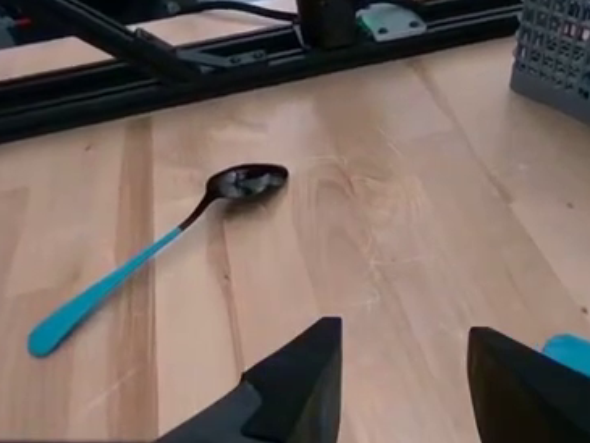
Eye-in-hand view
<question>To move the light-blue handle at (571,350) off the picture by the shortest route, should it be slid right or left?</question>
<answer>right</answer>
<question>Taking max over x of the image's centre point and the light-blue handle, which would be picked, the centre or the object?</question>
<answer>the object</answer>
